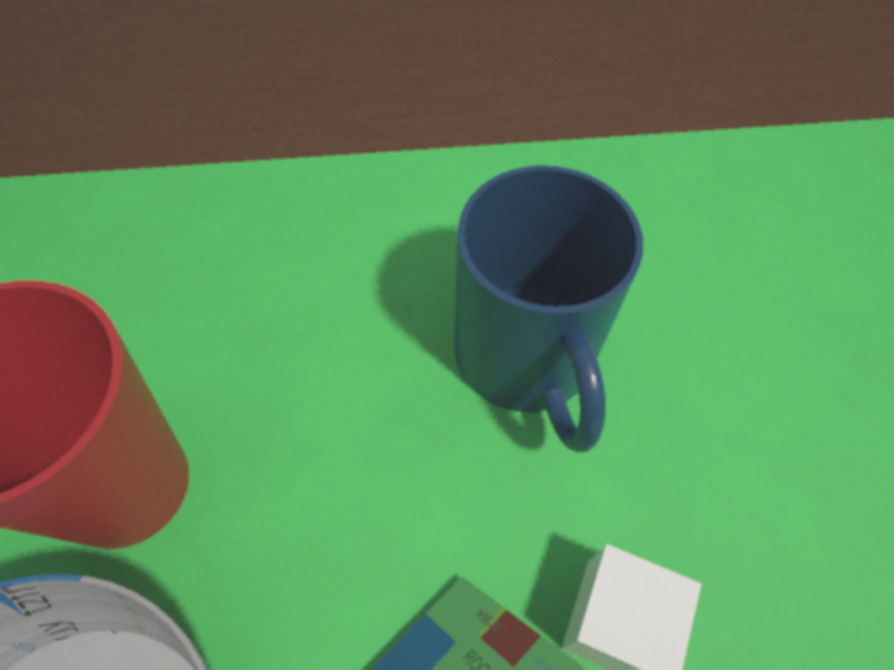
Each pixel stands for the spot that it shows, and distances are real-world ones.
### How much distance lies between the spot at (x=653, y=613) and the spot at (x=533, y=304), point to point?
Approx. 124 mm.

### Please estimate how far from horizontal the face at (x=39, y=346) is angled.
Approx. 83°.

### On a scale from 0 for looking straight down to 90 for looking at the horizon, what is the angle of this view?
Approx. 30°.

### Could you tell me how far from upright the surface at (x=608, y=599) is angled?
Approx. 90°.

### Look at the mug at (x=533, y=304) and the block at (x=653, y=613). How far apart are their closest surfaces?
Approx. 37 mm.

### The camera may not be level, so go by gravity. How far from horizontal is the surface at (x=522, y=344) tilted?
Approx. 90°.

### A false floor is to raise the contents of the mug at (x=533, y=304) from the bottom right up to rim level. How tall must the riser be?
Approx. 89 mm.

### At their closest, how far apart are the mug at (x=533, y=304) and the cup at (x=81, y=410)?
Approx. 125 mm.

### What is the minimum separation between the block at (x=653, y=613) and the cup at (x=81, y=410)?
Approx. 173 mm.

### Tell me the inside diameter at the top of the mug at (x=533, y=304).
Approx. 68 mm.

